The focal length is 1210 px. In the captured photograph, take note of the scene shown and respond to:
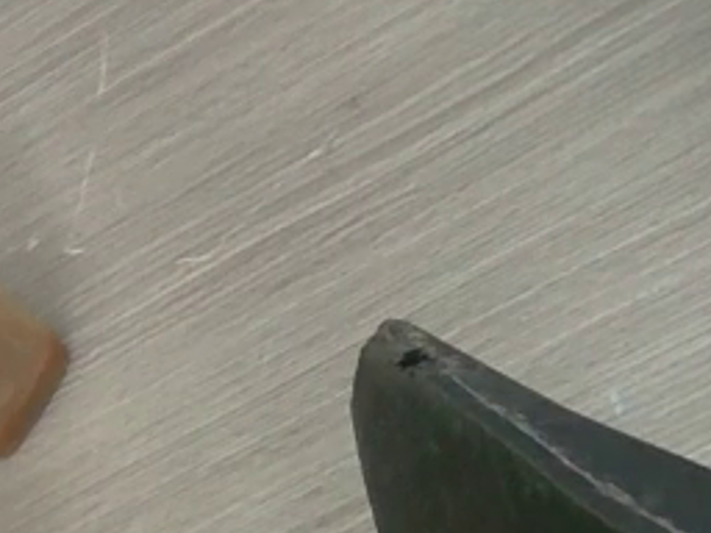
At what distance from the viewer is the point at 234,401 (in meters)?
0.438

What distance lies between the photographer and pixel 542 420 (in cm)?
11.7

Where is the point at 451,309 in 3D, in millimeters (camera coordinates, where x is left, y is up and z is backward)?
(-30, -14, -442)

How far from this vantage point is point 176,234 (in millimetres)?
460

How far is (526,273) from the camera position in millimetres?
444

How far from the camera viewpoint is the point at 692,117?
45.6 centimetres

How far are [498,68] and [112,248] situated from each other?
0.158 meters

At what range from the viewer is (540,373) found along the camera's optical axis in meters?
0.433

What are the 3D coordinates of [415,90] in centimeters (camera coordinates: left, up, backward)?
(-2.0, 6.6, -46.9)

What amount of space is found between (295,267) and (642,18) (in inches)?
6.02

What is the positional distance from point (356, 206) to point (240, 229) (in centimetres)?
4.3

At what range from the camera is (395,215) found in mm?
454

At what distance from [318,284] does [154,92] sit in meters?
0.105

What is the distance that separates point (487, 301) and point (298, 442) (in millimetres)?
81

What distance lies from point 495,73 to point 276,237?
10.0cm

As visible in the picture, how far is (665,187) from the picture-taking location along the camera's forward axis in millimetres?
449

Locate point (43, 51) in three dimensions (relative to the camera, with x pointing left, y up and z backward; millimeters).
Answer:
(129, 91, -491)

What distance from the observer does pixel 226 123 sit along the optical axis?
1.549ft
